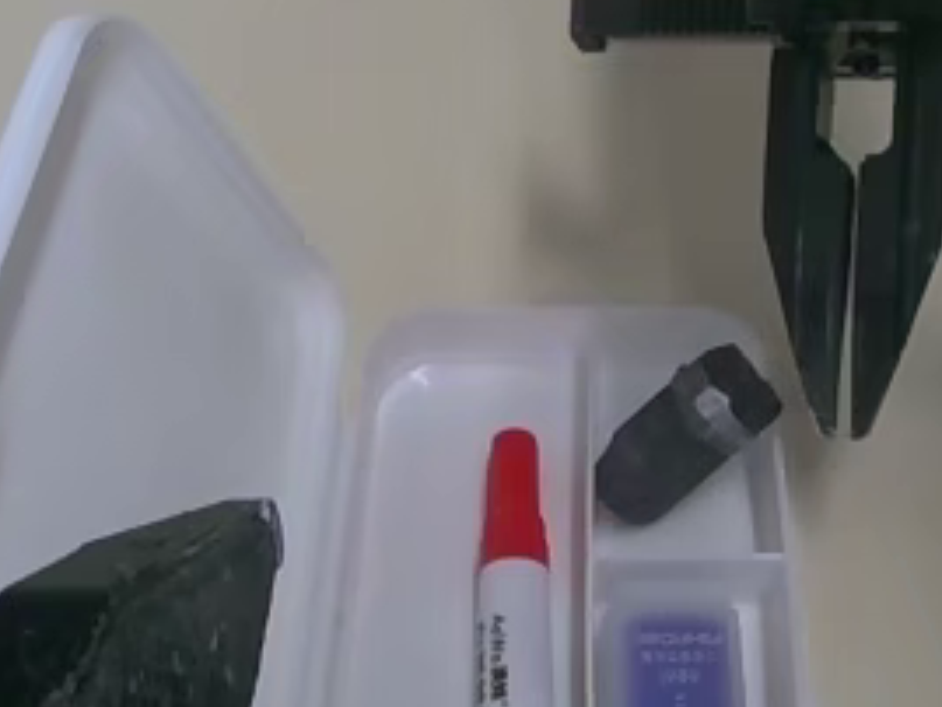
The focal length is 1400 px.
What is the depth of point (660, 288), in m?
0.32
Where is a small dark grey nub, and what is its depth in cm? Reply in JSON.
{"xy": [688, 428], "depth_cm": 27.4}
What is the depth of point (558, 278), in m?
0.32
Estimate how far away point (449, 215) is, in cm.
33.4
